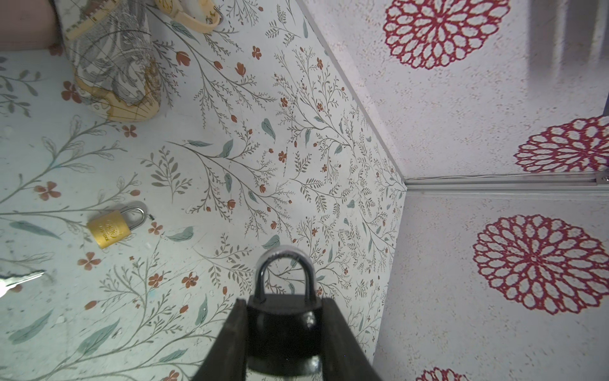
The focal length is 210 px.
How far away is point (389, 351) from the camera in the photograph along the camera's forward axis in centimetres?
57.5

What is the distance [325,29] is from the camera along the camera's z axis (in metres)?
0.43

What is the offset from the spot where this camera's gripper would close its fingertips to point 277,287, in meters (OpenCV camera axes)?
(-0.014, 0.092, 0.235)

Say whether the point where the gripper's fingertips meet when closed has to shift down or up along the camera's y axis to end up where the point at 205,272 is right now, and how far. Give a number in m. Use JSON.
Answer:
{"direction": "down", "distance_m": 0.043}

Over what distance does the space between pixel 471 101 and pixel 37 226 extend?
67.6cm

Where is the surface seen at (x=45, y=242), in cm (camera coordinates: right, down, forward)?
(-19.3, 4.0, 17.0)

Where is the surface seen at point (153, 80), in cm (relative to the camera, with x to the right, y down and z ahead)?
(-12.1, -9.2, 19.4)

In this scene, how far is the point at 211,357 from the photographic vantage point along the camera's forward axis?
6.5cm

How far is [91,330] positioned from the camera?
188 mm

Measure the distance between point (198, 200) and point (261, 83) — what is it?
0.589ft

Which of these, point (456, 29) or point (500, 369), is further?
point (500, 369)

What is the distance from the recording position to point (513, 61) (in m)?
0.36

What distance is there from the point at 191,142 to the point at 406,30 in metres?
0.42

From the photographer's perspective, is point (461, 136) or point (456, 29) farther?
point (461, 136)

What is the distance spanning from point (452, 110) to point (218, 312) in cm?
59.1

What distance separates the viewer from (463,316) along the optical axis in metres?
0.52

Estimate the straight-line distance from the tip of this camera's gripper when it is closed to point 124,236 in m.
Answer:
0.18

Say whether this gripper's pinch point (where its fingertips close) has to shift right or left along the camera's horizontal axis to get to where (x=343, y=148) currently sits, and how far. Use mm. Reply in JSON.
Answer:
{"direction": "right", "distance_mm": 123}

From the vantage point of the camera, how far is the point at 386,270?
1.943ft

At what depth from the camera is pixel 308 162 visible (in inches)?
14.87

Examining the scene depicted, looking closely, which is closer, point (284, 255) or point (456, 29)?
point (284, 255)

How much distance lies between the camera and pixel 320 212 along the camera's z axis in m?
0.40

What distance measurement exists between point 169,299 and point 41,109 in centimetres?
19.4

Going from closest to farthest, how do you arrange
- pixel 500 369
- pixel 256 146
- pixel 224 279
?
pixel 224 279 → pixel 256 146 → pixel 500 369

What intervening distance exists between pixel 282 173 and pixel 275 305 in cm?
26.1

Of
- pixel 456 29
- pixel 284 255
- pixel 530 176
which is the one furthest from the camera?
pixel 530 176

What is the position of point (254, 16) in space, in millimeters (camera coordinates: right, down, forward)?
(-45, -231, 304)
